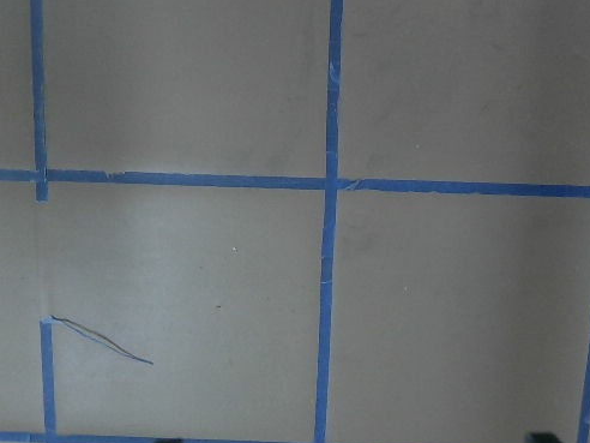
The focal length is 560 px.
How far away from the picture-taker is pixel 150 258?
48.5 cm

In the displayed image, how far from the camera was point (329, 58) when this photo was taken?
46.0 centimetres

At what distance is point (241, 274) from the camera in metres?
0.483

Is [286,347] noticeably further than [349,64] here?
Yes

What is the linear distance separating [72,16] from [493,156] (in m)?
0.363

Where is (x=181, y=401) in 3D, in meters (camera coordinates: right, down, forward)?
(-0.102, 0.162, 0.499)

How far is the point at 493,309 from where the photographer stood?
479mm

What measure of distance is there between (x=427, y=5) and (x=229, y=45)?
0.162 metres

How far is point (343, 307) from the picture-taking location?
483mm

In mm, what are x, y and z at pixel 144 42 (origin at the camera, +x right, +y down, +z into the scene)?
(-122, -145, 464)

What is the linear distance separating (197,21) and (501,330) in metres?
0.366

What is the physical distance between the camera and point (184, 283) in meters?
0.486

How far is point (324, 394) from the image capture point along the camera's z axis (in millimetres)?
493

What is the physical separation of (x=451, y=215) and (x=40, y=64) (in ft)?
1.192

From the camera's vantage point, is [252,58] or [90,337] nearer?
[252,58]

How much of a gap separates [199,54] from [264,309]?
0.219 metres

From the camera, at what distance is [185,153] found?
0.473 metres

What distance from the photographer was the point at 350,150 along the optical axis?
0.467m

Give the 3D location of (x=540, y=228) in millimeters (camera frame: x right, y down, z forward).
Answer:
(208, 6, 469)

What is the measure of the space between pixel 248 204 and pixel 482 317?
0.739 ft
